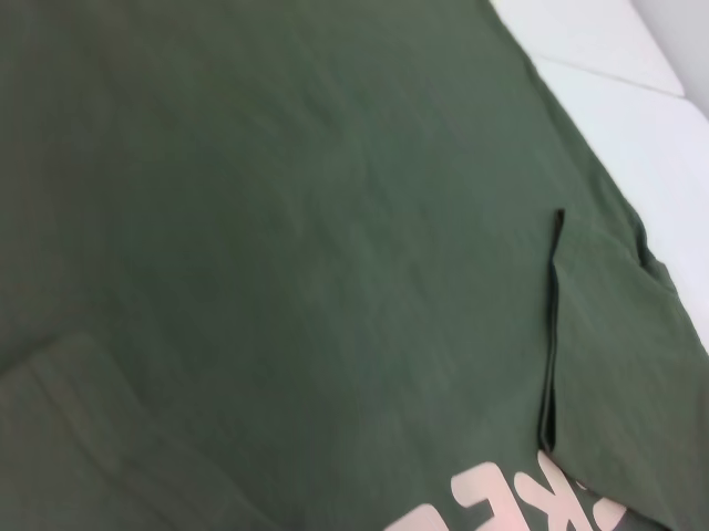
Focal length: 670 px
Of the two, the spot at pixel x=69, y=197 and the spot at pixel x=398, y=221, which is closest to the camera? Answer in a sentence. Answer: In the depth comparison of the spot at pixel x=69, y=197 and the spot at pixel x=398, y=221, the closer one is the spot at pixel x=69, y=197.
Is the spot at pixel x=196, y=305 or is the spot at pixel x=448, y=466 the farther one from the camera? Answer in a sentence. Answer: Between the spot at pixel x=196, y=305 and the spot at pixel x=448, y=466, the object deeper in the scene is the spot at pixel x=448, y=466.
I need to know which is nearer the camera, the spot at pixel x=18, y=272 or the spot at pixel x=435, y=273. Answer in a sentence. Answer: Out of the spot at pixel x=18, y=272 and the spot at pixel x=435, y=273, closest to the camera is the spot at pixel x=18, y=272.
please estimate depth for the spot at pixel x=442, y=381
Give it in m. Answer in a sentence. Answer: Seen from the camera, the spot at pixel x=442, y=381 lies at a depth of 0.288 m.
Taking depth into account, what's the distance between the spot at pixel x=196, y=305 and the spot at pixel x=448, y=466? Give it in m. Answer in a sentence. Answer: The direct distance between the spot at pixel x=196, y=305 and the spot at pixel x=448, y=466 works out to 0.118 m.
